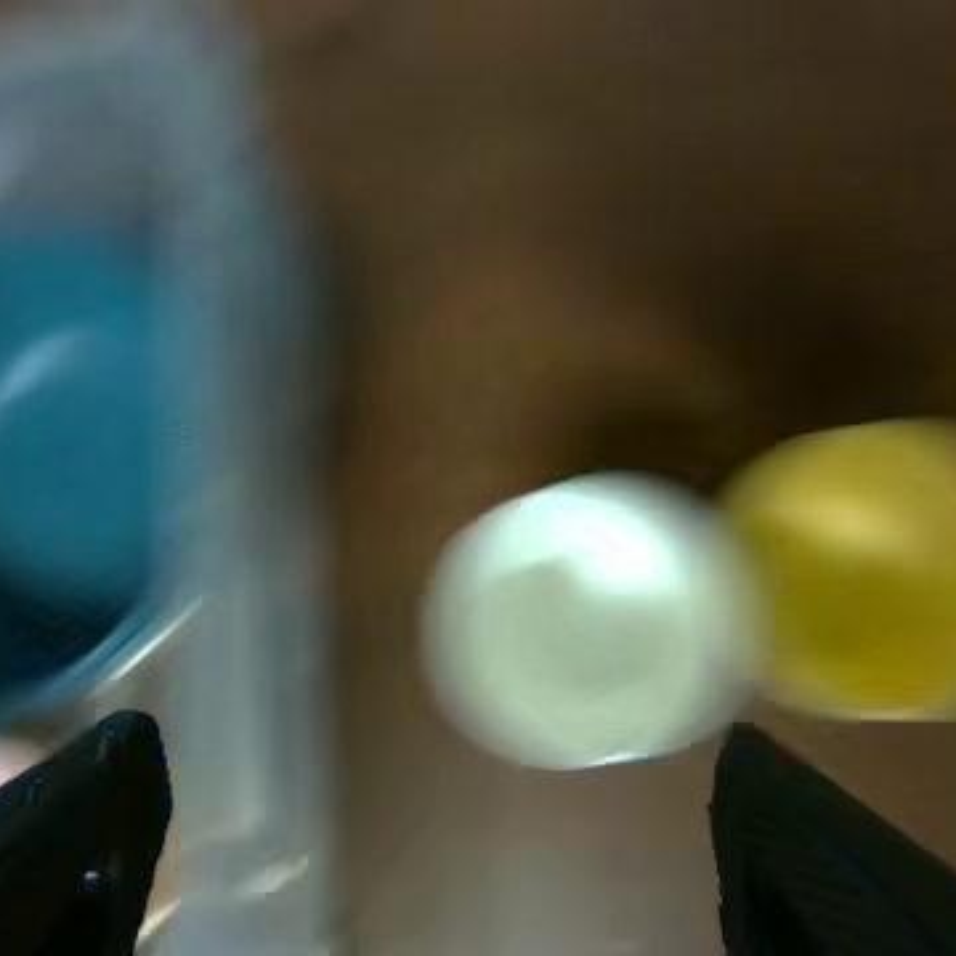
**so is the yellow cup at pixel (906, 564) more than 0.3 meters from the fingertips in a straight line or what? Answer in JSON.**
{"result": false}

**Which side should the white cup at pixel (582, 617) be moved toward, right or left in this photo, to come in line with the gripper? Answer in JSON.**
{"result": "left"}

